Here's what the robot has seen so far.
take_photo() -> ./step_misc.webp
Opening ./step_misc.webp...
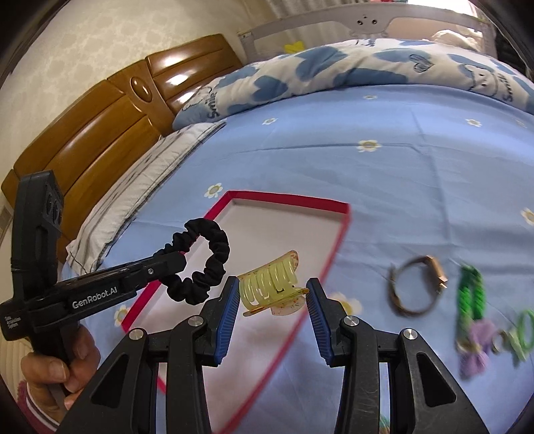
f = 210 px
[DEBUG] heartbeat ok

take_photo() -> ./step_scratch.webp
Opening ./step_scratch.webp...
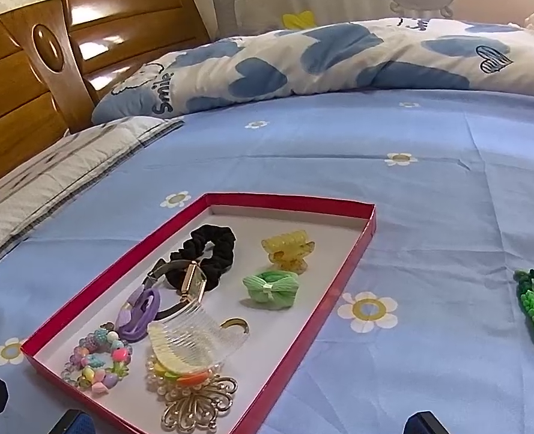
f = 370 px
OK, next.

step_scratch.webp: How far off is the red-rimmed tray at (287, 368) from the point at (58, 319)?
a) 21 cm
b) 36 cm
a) 21 cm
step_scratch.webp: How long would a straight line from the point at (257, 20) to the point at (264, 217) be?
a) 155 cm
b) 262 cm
a) 155 cm
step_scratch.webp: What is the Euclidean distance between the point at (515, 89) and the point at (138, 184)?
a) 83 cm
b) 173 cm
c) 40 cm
a) 83 cm
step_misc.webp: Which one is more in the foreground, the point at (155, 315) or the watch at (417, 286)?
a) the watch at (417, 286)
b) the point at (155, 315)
a) the watch at (417, 286)
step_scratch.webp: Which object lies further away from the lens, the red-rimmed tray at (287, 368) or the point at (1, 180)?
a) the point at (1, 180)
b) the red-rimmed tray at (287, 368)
a) the point at (1, 180)
